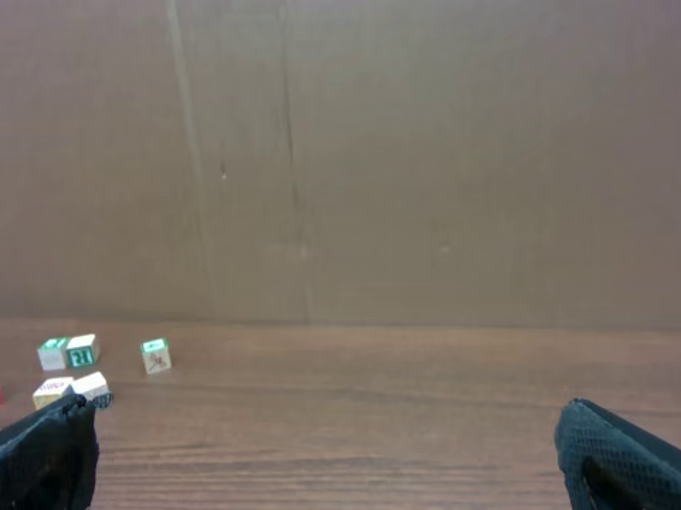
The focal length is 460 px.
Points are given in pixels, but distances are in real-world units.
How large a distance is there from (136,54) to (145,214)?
21.8 centimetres

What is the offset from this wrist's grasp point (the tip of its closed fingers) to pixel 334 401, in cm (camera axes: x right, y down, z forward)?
(-0.6, 12.1, 39.3)

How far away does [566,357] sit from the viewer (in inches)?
21.16

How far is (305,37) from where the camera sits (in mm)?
545

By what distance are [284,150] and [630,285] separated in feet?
1.53

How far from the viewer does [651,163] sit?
1.705ft

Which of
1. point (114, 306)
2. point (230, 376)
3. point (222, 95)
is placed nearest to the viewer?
point (230, 376)

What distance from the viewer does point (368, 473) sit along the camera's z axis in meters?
0.39

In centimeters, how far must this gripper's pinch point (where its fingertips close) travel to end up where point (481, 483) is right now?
33.4

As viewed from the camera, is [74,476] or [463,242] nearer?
[74,476]

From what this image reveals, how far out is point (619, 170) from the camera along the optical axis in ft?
1.73

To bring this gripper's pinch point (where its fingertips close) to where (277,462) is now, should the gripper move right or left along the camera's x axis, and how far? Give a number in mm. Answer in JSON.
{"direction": "left", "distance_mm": 55}

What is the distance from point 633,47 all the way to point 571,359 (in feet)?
1.15

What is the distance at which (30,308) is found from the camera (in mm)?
797

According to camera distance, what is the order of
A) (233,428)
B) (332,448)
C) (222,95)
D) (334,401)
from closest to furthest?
(332,448) < (233,428) < (334,401) < (222,95)

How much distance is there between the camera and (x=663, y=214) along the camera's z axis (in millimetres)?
535

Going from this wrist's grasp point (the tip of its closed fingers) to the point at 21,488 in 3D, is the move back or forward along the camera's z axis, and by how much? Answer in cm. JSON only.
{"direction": "back", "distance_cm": 2.7}

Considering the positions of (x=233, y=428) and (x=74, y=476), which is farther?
(x=233, y=428)

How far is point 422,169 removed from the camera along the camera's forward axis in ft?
1.87

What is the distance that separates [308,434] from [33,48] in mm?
630

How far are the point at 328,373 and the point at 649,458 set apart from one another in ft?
1.59

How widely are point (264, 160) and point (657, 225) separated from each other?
48.7cm

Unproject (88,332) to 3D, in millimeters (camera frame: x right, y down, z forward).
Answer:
(-382, 117, 692)

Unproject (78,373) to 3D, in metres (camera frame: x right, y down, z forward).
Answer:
(-0.331, 0.150, 0.577)

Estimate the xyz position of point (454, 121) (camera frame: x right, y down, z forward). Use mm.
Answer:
(135, -159, 544)

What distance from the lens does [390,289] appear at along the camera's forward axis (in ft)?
2.06

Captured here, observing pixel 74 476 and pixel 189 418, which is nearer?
pixel 74 476
